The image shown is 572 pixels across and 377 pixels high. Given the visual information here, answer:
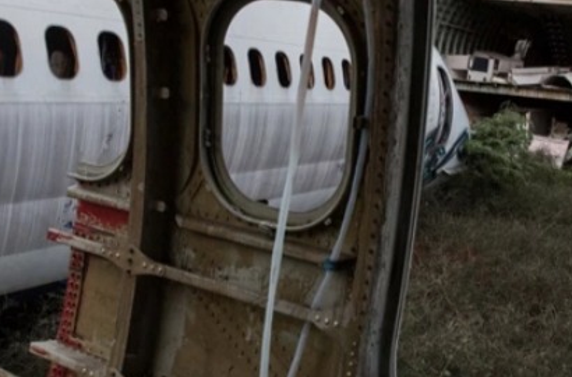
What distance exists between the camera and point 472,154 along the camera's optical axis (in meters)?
14.3

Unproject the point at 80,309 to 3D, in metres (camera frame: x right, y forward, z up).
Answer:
(-1.03, 4.07, -0.61)

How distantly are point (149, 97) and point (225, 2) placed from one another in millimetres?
531

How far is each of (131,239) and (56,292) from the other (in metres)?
6.05

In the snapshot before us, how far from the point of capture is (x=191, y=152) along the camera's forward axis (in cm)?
358

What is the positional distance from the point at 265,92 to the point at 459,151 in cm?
487

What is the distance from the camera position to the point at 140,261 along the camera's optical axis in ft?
11.8

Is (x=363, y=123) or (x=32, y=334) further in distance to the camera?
(x=32, y=334)

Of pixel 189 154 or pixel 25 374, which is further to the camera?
pixel 25 374

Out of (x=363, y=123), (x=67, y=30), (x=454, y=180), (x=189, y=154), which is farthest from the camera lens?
(x=454, y=180)

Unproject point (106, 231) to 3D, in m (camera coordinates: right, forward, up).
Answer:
(-0.87, 3.93, -0.21)

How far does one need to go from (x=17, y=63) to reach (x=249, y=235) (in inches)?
213

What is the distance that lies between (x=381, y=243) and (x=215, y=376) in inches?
43.4

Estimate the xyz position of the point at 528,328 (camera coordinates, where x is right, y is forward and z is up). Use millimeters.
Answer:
(2461, 7935, -1425)

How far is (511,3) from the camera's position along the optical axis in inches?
753

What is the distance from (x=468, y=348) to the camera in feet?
23.2

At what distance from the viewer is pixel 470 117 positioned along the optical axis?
61.7 feet

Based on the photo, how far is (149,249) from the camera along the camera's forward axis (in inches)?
142

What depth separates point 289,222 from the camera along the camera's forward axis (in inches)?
130

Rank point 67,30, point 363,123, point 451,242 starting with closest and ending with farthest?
point 363,123, point 67,30, point 451,242

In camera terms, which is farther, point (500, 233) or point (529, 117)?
point (529, 117)

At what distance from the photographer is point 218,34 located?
11.4 feet

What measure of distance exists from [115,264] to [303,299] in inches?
41.5
